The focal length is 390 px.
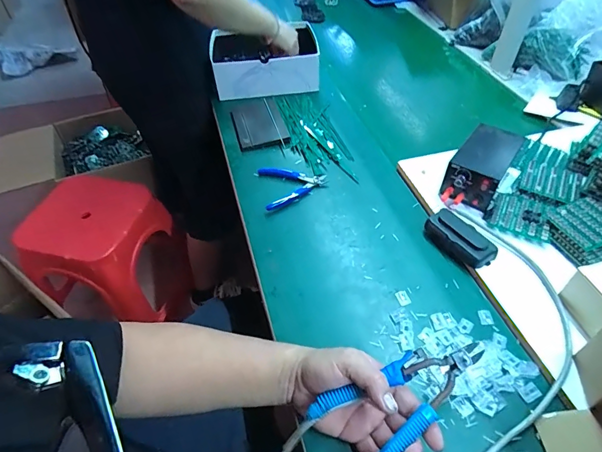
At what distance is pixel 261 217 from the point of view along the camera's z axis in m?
0.666

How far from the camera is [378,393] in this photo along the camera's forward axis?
0.368m

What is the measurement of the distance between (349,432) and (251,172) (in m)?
0.477

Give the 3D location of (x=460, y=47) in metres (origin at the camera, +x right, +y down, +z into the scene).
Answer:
(0.451, -0.505, 1.100)

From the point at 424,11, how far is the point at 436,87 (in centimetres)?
37.7

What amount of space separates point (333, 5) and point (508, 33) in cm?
72.5

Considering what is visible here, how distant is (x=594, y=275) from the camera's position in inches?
18.58

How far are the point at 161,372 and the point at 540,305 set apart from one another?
481mm

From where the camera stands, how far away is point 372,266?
0.586 m

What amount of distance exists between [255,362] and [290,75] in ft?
2.247

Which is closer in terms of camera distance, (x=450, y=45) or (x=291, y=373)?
(x=291, y=373)

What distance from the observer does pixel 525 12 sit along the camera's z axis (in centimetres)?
89.4

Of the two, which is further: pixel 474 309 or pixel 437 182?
pixel 437 182

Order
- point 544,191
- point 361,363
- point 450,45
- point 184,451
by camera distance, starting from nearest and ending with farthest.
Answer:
point 361,363 < point 184,451 < point 544,191 < point 450,45

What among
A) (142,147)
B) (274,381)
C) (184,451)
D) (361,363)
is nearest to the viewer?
(361,363)

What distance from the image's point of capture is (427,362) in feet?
1.344

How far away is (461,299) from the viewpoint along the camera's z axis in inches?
21.30

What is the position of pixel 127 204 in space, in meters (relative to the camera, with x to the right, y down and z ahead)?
(-0.474, -0.058, 1.058)

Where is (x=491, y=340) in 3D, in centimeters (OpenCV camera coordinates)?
(24.2, 14.6, 49.3)

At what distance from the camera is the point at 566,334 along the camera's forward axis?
484mm

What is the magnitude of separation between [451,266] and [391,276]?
92 millimetres

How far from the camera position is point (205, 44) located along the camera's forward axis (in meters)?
0.834

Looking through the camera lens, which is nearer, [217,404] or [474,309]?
[217,404]
